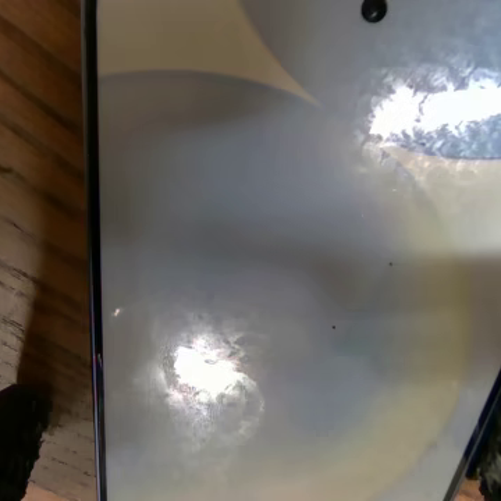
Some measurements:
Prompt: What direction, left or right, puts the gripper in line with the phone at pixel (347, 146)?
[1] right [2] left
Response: [1]

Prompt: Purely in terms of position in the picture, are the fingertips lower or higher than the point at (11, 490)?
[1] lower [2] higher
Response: [2]

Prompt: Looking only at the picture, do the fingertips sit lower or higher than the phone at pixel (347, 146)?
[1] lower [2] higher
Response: [1]

